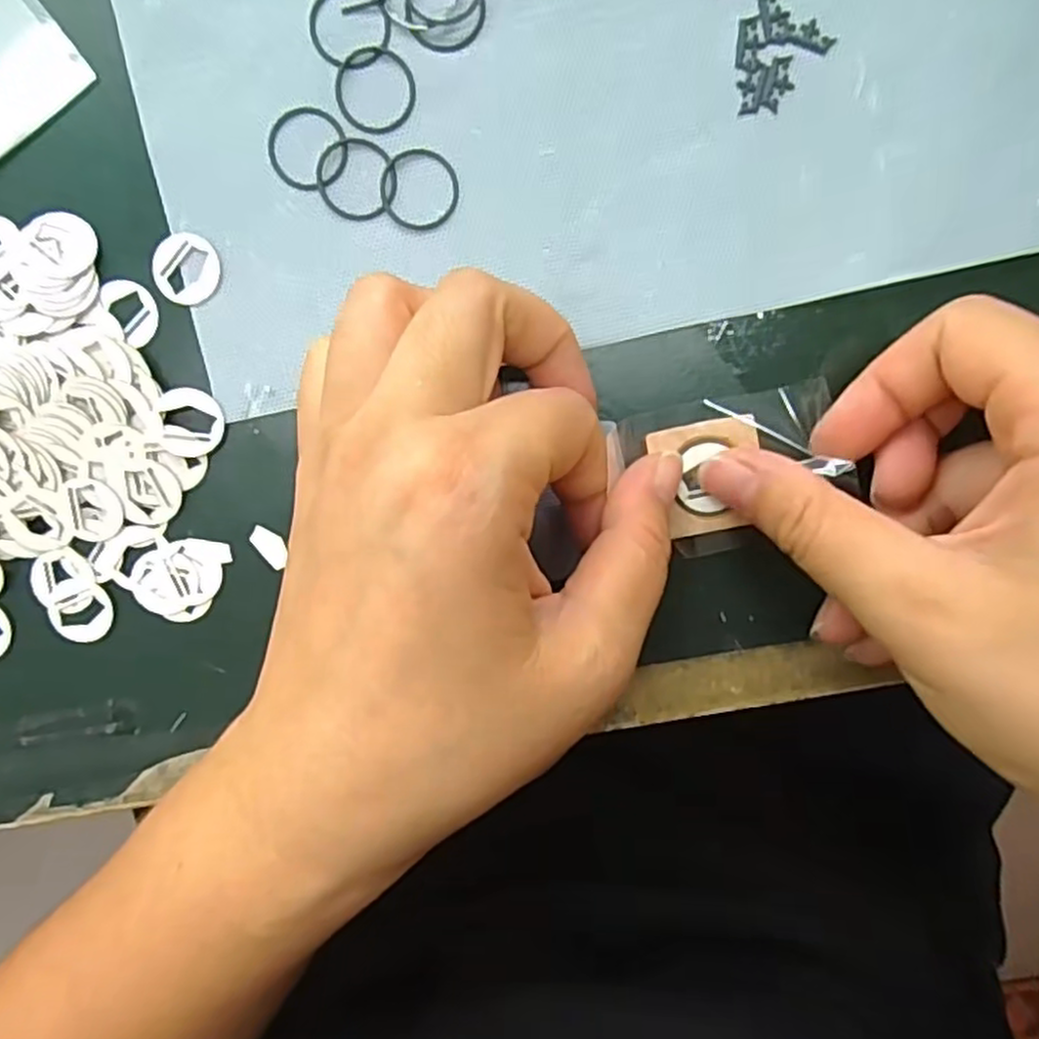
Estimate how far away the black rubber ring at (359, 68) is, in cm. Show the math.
Edges: (375, 45), (375, 135)
True size ≈ 2.3 cm
Apparent size = 135 - 45 = 90 px
Focal length ≈ 730 px
Distance from the camera = focal length * true size / apparent size = 730 * 2.3 / 90 = 18.7 cm
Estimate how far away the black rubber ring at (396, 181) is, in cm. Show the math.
Edges: (419, 148), (419, 232)
True size ≈ 2.2 cm
Apparent size = 232 - 148 = 84 px
Distance from the camera = focal length * true size / apparent size = 730 * 2.2 / 84 = 19.1 cm
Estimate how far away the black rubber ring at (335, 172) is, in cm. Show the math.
Edges: (357, 138), (357, 222)
True size ≈ 2.2 cm
Apparent size = 222 - 138 = 84 px
Distance from the camera = focal length * true size / apparent size = 730 * 2.2 / 84 = 19.1 cm
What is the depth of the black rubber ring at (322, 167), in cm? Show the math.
Edges: (307, 106), (307, 192)
True size ≈ 2.2 cm
Apparent size = 192 - 106 = 86 px
Distance from the camera = focal length * true size / apparent size = 730 * 2.2 / 86 = 18.7 cm
